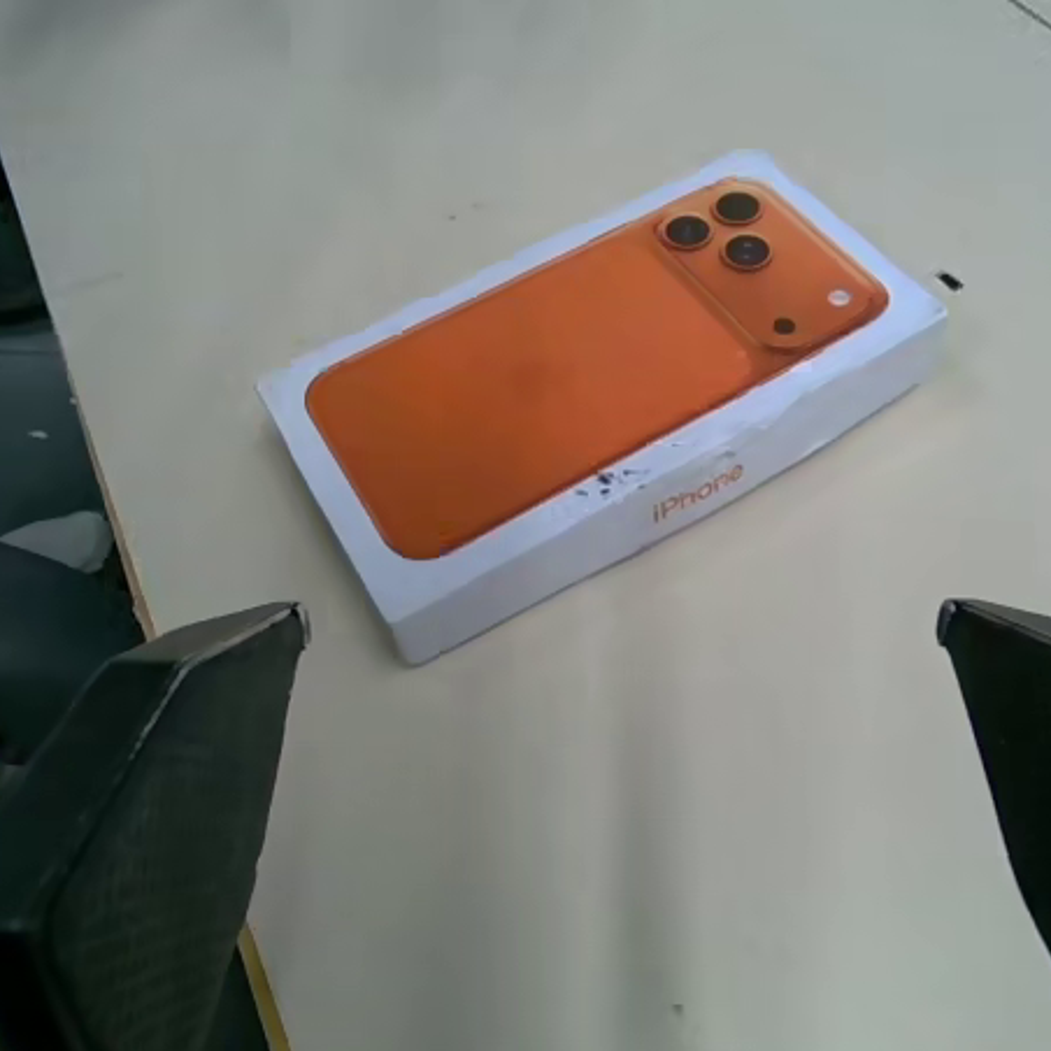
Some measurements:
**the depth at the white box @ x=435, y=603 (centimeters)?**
Estimated at 23.6 cm.

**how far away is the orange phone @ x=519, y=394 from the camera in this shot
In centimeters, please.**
About 26.4 cm from the camera.

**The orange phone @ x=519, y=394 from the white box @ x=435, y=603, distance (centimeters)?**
Looks like 6.8 cm.

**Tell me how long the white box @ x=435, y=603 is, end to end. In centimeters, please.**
I'd say 18.4 cm.

